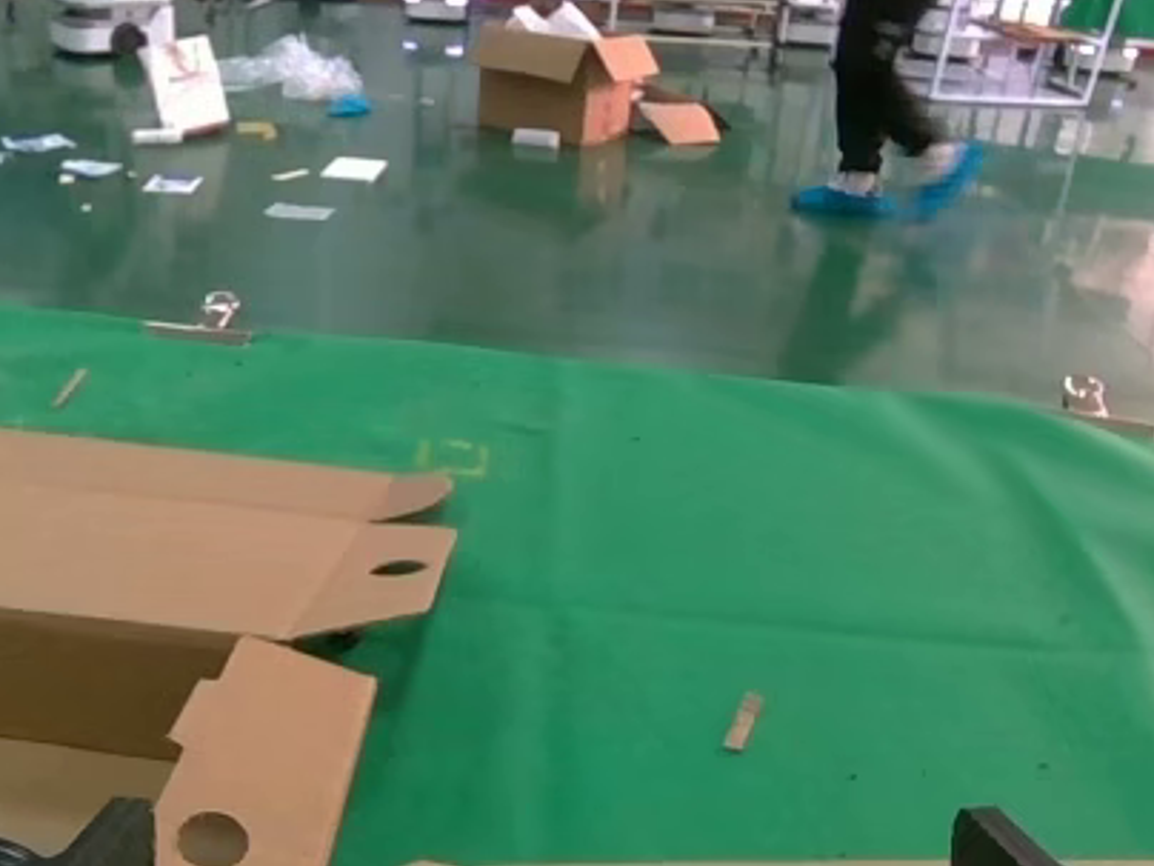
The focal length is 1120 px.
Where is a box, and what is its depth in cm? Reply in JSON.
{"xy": [567, 87], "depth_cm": 403.8}
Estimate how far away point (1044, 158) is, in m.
4.233
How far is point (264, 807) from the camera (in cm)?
32.1
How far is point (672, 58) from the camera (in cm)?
541.9
